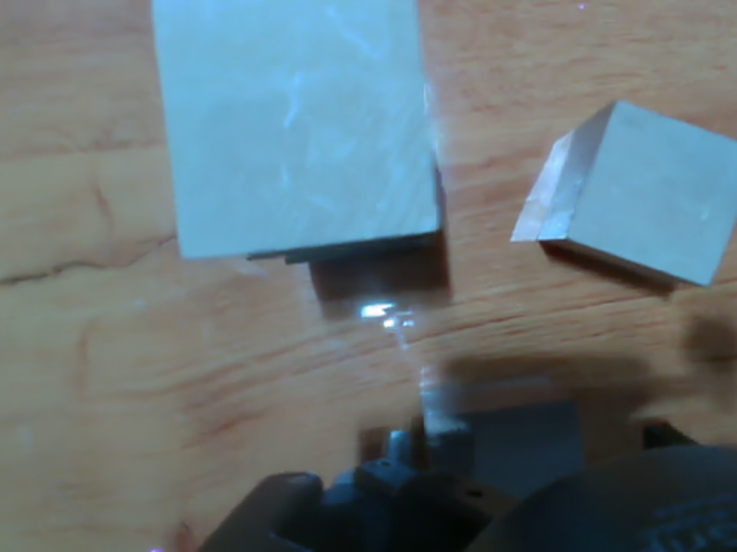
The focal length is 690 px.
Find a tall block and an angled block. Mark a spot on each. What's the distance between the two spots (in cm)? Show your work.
Tall block: at (292, 124), depth ≈ 15.2 cm
Angled block: at (645, 193), depth ≈ 26.9 cm
Gap across the image ≈ 11.7 cm
Depth gap = 26.9 - 15.2 = 11.7 cm
Straight-line distance = √(gap across the image² + depth gap²) = √(11.7² + 11.7²) = 16.5 cm
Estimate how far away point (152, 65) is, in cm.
32.7
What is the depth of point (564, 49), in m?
0.33
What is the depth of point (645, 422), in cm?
33.6
